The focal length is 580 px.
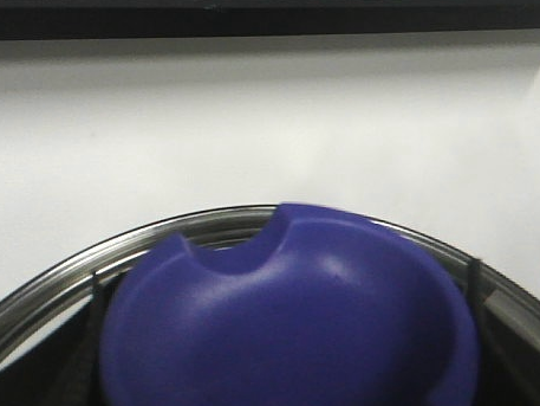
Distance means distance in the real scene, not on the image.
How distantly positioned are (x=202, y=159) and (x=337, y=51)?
126 millimetres

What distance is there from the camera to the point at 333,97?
428 millimetres

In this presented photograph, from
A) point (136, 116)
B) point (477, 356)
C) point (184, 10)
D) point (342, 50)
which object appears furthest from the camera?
point (342, 50)

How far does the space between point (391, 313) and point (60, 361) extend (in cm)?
4.7

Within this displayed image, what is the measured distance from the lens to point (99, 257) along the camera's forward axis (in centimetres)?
16.4

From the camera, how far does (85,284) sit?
15.5 centimetres

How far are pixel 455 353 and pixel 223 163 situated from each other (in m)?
0.350

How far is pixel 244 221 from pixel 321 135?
27.1cm

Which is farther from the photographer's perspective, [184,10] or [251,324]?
[184,10]

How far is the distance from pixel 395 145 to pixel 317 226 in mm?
383

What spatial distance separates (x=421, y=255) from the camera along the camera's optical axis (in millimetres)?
91

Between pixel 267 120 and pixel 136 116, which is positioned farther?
pixel 267 120

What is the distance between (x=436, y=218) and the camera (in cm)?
50.8

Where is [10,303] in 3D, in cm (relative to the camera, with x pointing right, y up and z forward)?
(-6.6, -2.5, 15.5)

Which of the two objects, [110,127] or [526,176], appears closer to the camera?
[110,127]

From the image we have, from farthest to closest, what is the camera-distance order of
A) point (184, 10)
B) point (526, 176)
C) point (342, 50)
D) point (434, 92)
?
point (526, 176)
point (434, 92)
point (342, 50)
point (184, 10)

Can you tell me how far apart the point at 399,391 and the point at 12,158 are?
344 mm

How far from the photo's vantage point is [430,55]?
439 millimetres

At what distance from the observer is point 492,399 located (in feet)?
0.250

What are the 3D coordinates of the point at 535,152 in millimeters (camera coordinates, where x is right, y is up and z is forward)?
(236, 45, 508)

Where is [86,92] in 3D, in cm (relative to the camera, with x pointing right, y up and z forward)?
(-11.6, 7.0, 36.9)

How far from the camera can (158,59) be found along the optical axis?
1.230 feet

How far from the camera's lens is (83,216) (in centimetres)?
40.4
